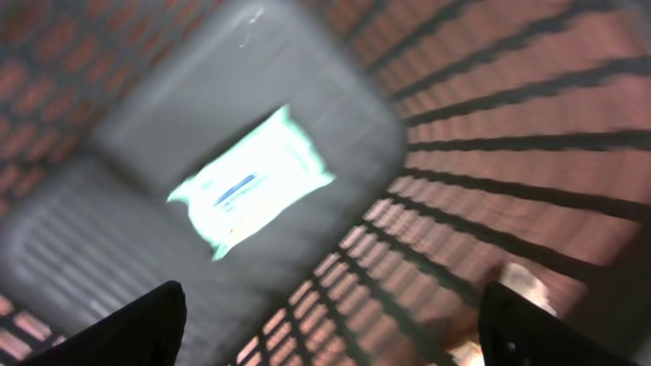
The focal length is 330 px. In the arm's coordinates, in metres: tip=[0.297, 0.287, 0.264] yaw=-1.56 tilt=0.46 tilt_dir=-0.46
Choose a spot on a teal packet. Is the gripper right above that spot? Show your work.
Teal packet: at (270, 169)
Spot straight below the gripper: (271, 206)
Error right in the image ~ -0.002 m
Error up in the image ~ 0.037 m
Image right, in the arm's axes = (cos(yaw), sin(yaw)) = (cos(-1.56), sin(-1.56)) = (0.011, -1.000)
Image up, in the arm's axes = (-sin(yaw), cos(yaw)) = (1.000, 0.011)
Move = error right * image right + error up * image up = -0.002 * (0.011, -1.000) + 0.037 * (1.000, 0.011) = (0.037, 0.002) m
Target = tip + move = (0.297, 0.287) + (0.037, 0.002) = (0.334, 0.289) m
Length of the move = sqrt(0.037**2 + 0.002**2) = 0.037 m
Lined up (within 0.02 m)? 0.037 >= 0.02, so no
